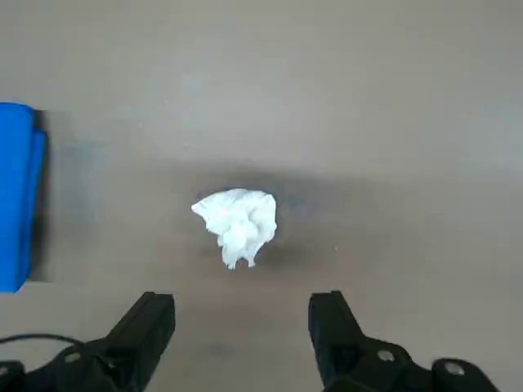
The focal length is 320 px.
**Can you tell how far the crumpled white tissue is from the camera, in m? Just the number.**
0.306

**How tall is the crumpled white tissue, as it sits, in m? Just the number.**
0.039

